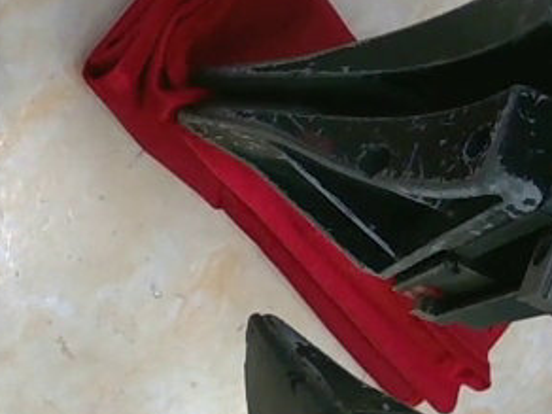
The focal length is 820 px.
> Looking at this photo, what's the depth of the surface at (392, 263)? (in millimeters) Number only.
244
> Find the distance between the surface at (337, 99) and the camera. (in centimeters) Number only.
22.8
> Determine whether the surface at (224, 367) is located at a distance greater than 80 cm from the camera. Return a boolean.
false
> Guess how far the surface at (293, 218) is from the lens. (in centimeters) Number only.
30.0
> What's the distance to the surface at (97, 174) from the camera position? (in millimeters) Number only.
258
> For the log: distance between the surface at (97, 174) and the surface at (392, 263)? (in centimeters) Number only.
9.4
